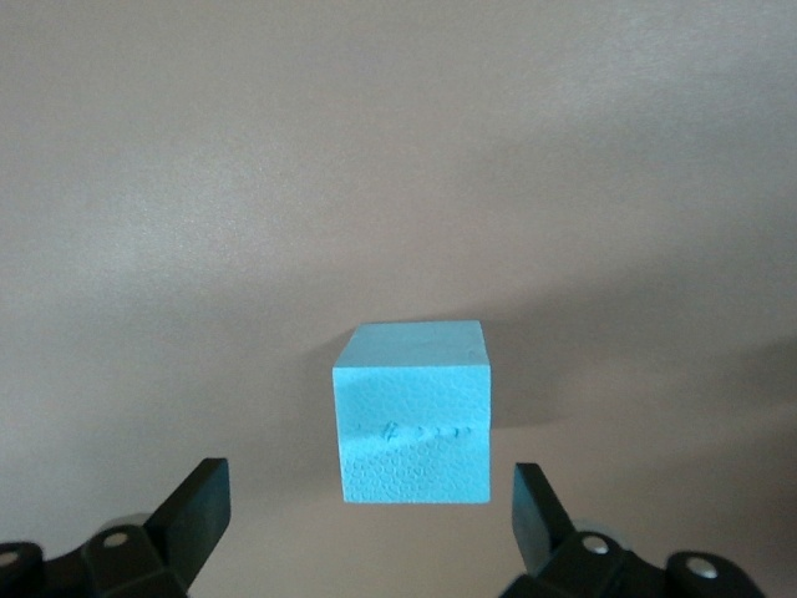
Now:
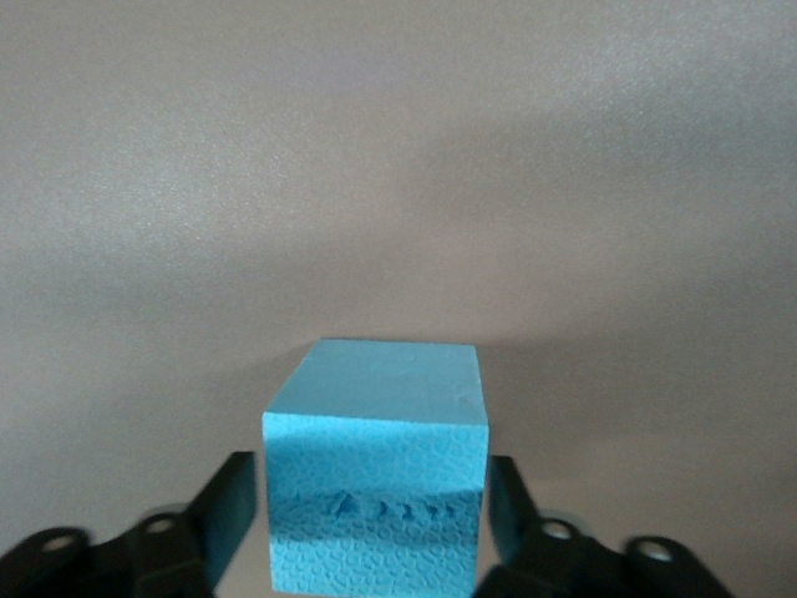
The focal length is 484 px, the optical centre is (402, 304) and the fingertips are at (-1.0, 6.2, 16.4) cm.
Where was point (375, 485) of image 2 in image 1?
[414, 414]
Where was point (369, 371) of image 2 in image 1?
[401, 341]
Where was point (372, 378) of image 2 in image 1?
[405, 344]
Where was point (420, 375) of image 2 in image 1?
[440, 341]
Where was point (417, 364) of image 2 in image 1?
[437, 334]
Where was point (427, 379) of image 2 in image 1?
[445, 342]
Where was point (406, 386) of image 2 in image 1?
[430, 348]
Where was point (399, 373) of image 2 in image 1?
[424, 340]
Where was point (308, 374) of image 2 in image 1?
[357, 345]
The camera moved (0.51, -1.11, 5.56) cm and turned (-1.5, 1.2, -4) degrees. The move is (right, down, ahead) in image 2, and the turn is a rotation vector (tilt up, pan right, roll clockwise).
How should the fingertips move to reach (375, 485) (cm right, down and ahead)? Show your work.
In image 1: (414, 414)
Lens distortion: small
With the camera's turn undone = (414, 414) rotated by (1.5, -1.2, 4) degrees = (397, 401)
Disparity in y = 401 - 485 = -84 px
Pixels from centre = 401 - 304 = 97 px
Depth = (focal length * move down - pixels from centre * move ahead) / disparity = (484 * (-1.11) - 97 * 5.56) / (-84) = (-537.24 - 539.32) / (-84) = -1076.56 / (-84) = 12.8 cm
Right of the camera = (x - centre x) * depth / focal length = (375 - 402) * 12.8 / 484 = -0.7 cm
Down from the camera = (y - centre y) * depth / focal length = (485 - 304) * 12.8 / 484 = 4.8 cm
From the fingertips = (right, down, depth) - fingertips = (-0.7, 4.8, 12.8) - (-1.0, 6.2, 16.4) = (0.3, -1.4, -3.6) cm
Between the fingers? maybe
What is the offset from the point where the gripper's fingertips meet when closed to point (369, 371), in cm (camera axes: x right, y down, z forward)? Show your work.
In image 1: (401, 341)
Lens distortion: small
With the camera's turn undone = (401, 341) rotated by (1.5, -1.2, 4) degrees = (389, 328)
Disparity in y = 328 - 371 = -43 px
Pixels from centre = 328 - 304 = 24 px
Depth = (focal length * move down - pixels from centre * move ahead) / disparity = (484 * (-1.11) - 24 * 5.56) / (-43) = (-537.24 - 133.44) / (-43) = -670.68 / (-43) = 15.6 cm
Right of the camera = (x - centre x) * depth / focal length = (369 - 402) * 15.6 / 484 = -1.1 cm
Down from the camera = (y - centre y) * depth / focal length = (371 - 304) * 15.6 / 484 = 2.2 cm
From the fingertips = (right, down, depth) - fingertips = (-1.1, 2.2, 15.6) - (-1.0, 6.2, 16.4) = (-0.1, -4.0, -0.8) cm
Between the fingers? no
